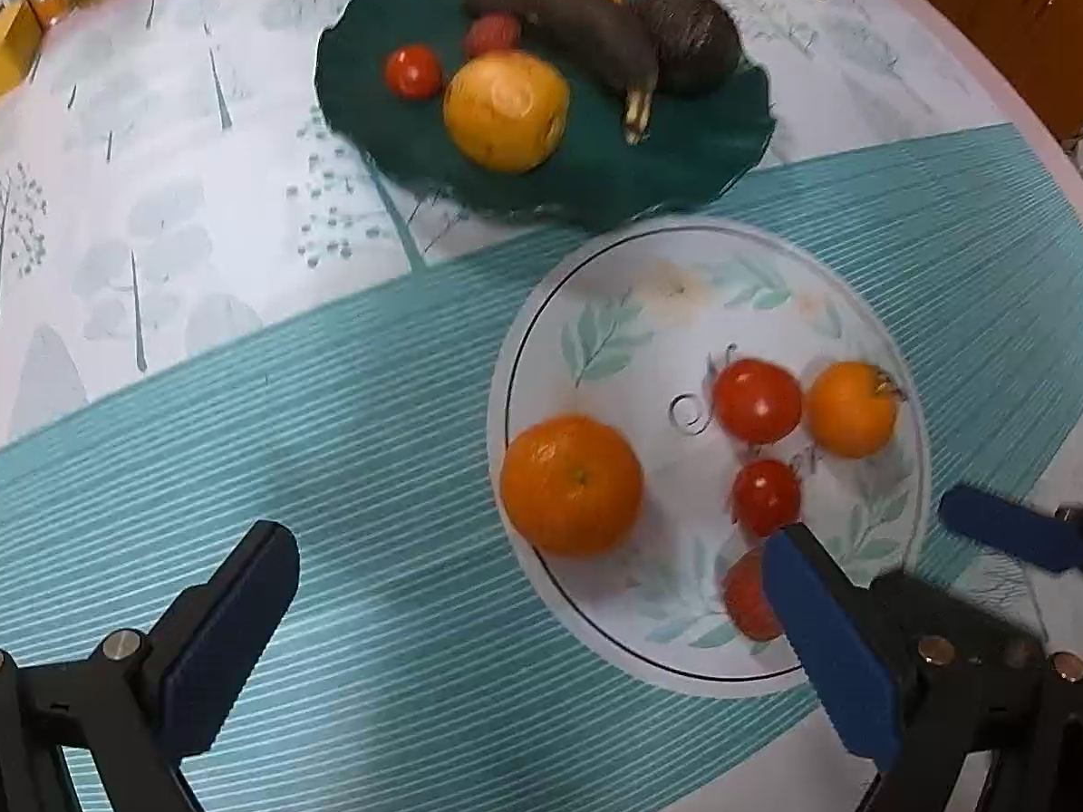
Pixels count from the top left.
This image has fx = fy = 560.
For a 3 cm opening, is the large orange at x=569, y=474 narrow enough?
no

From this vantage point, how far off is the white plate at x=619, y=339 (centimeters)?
~21.9 cm

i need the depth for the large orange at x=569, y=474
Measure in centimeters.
~16.1 cm

